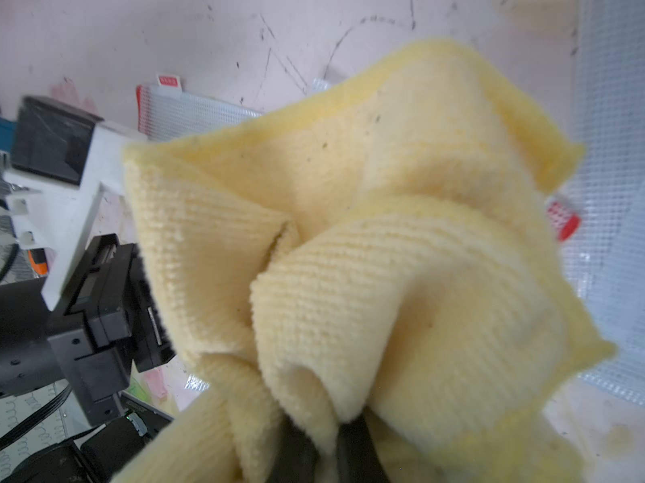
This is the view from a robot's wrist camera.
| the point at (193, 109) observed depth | 0.25 m. |
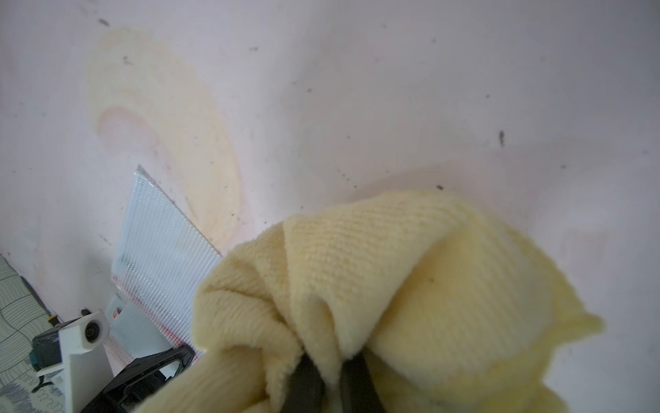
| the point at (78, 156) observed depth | 0.21 m. |
